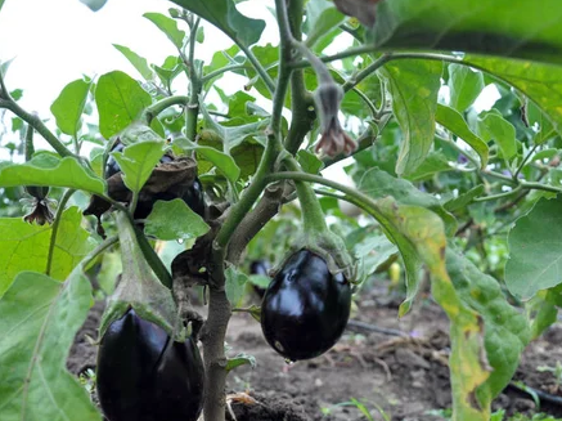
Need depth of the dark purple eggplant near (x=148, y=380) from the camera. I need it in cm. 87.8 cm.
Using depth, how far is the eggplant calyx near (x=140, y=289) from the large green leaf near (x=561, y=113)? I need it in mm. I'd say 401 mm.
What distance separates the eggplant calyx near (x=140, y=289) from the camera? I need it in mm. Its depth is about 894 mm.
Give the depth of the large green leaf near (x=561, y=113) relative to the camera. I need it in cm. Roughly 86.8 cm.
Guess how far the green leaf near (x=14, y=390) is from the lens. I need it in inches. The depth is 32.0 in.
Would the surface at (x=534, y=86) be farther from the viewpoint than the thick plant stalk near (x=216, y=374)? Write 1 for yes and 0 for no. 0
